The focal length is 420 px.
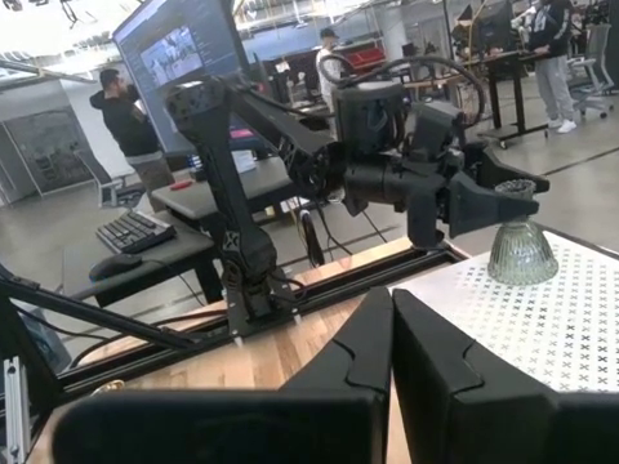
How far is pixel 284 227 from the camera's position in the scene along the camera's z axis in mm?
3863

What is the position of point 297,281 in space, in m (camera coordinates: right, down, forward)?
(-0.022, 0.097, 0.832)

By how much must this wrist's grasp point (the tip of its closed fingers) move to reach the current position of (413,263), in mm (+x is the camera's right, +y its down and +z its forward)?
(180, 42, 691)

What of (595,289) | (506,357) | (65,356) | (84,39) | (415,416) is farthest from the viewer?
(84,39)

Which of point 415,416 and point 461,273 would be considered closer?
point 415,416

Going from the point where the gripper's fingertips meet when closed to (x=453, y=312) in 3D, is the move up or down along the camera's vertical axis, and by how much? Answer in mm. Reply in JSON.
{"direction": "down", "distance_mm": 57}

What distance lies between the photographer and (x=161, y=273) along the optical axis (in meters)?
1.059

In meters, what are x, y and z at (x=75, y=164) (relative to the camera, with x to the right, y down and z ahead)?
(-2.730, -0.797, 5.223)

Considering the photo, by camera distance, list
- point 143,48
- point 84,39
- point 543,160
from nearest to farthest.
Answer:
1. point 143,48
2. point 543,160
3. point 84,39

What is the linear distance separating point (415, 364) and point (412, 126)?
0.371 metres

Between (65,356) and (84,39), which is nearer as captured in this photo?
(65,356)

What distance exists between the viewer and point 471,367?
0.062 meters

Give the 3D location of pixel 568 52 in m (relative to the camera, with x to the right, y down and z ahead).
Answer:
(2.603, -1.816, 3.967)

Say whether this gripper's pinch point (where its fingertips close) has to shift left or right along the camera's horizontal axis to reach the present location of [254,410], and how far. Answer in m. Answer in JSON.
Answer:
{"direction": "left", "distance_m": 0.026}

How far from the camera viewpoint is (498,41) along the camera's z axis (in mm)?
4184

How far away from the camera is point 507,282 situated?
0.400 metres

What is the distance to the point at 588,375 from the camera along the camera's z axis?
0.890ft

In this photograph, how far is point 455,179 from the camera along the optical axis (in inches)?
14.75

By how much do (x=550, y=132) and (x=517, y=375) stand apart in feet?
17.277

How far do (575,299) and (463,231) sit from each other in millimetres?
114

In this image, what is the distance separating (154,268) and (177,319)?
22.2 centimetres

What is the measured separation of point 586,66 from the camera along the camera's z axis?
4524mm

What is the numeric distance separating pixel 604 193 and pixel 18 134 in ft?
19.231

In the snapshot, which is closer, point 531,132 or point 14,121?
point 531,132

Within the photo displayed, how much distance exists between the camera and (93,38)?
194.36 inches

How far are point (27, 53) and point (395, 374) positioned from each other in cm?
602.8

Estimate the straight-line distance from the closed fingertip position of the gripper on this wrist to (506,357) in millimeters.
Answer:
253
